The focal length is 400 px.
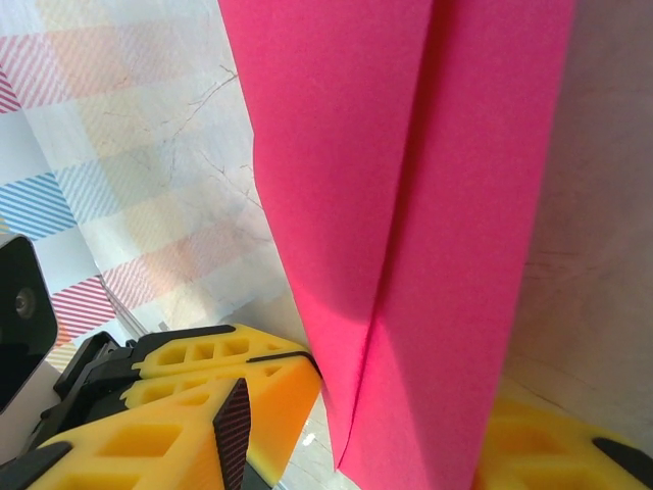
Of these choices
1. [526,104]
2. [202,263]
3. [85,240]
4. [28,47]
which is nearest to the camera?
[526,104]

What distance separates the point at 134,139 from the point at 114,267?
0.302 m

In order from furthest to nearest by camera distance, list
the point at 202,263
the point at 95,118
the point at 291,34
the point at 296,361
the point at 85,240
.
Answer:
the point at 85,240, the point at 95,118, the point at 202,263, the point at 296,361, the point at 291,34

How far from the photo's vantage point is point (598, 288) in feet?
0.204

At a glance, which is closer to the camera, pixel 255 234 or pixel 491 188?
pixel 491 188

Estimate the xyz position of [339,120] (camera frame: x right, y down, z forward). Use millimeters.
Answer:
(4, -26, 82)

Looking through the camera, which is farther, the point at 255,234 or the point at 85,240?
the point at 85,240

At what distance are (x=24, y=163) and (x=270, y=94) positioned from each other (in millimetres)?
605

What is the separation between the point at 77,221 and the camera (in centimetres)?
55.4

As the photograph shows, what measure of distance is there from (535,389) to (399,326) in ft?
0.096

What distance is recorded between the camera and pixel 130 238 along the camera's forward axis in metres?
0.323

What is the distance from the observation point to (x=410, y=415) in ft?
0.302

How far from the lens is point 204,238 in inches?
7.45

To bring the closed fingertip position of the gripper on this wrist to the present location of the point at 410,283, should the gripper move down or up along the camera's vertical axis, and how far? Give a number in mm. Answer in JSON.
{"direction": "up", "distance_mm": 28}

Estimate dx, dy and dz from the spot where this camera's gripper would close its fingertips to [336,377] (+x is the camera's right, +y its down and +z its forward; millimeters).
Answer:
(3, 6, 33)

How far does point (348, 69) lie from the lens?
0.247ft

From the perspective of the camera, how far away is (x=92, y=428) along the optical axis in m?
0.068

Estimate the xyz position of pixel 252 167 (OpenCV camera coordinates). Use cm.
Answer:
(-2.2, -2.5, 12.8)

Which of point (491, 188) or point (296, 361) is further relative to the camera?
point (296, 361)

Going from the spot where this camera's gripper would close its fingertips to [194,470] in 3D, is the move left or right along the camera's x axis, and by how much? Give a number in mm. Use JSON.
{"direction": "left", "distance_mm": 21}

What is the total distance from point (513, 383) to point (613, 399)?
1.8cm

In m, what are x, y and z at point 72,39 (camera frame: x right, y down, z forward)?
(-0.135, -0.112, 0.215)

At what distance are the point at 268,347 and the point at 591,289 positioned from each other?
0.114m

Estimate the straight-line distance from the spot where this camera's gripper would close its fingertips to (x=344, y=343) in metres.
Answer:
0.023

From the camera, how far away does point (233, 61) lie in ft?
0.364

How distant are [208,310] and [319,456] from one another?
10.0 centimetres

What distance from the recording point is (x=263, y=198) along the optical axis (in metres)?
0.117
